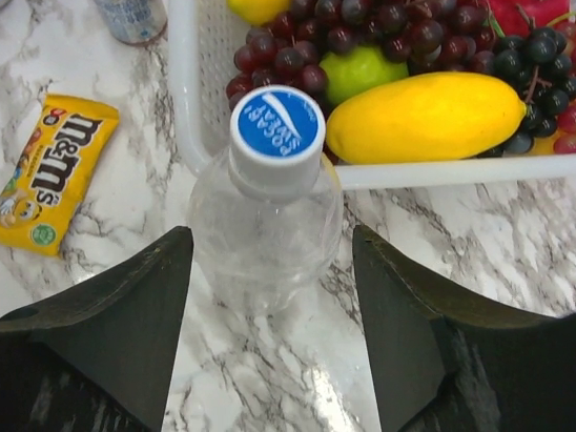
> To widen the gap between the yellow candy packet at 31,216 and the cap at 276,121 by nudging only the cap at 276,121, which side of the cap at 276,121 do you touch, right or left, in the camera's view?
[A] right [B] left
B
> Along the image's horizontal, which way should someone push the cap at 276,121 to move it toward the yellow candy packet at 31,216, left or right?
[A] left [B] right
A
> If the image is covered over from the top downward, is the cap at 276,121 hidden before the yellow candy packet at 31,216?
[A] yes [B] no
A
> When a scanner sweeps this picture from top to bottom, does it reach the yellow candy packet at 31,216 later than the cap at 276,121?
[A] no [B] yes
B
